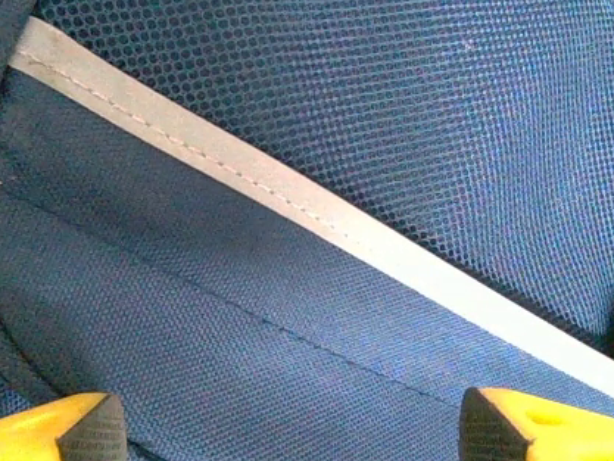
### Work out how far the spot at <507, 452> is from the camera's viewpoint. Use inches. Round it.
3 inches

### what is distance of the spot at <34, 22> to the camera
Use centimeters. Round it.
9 centimeters

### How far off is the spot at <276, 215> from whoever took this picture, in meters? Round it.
0.11 meters

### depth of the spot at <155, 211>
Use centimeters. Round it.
10 centimeters

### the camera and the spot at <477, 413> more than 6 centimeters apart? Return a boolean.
True

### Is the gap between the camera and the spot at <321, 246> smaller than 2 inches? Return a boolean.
False

